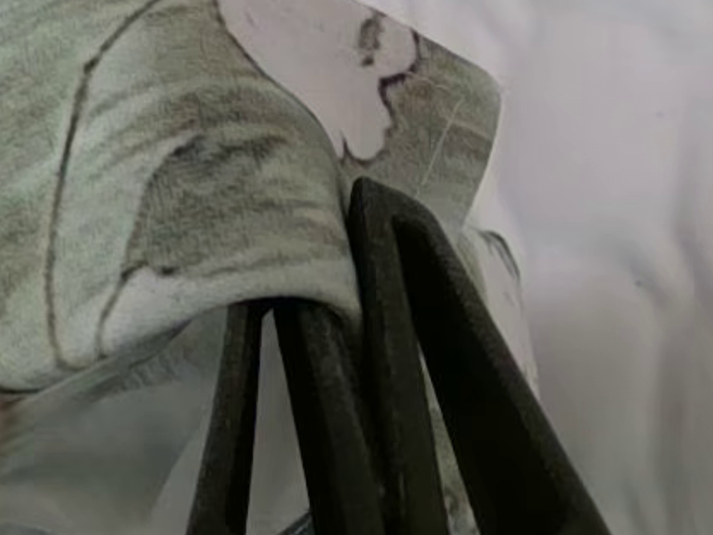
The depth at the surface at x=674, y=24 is 11.0 inches.
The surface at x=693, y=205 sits 10.9 inches from the camera.
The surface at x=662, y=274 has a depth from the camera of 11.1 inches.
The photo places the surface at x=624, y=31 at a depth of 11.5 inches.
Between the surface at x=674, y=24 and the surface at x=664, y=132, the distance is 1.0 inches.
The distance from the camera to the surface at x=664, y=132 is 11.1 inches.
